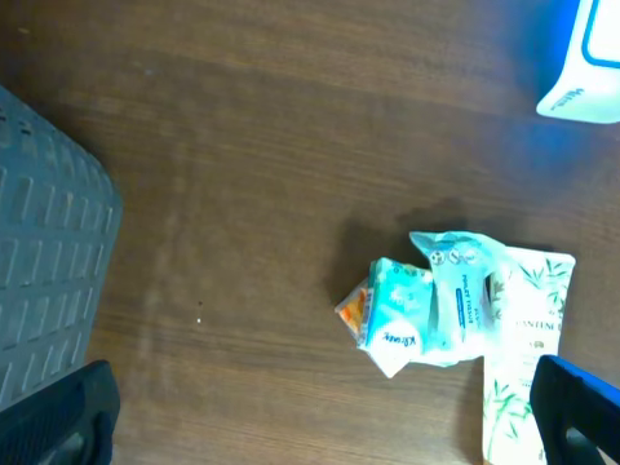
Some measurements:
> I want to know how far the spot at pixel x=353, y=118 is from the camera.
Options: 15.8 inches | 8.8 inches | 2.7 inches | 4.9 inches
15.8 inches
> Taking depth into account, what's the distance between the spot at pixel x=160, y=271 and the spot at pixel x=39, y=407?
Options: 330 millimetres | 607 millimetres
330 millimetres
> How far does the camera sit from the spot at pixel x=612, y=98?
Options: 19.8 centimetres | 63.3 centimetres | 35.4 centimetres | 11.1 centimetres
35.4 centimetres
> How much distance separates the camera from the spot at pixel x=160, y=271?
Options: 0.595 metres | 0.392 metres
0.392 metres
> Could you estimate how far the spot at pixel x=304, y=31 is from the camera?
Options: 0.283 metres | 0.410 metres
0.410 metres
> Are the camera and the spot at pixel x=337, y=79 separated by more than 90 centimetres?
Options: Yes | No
No
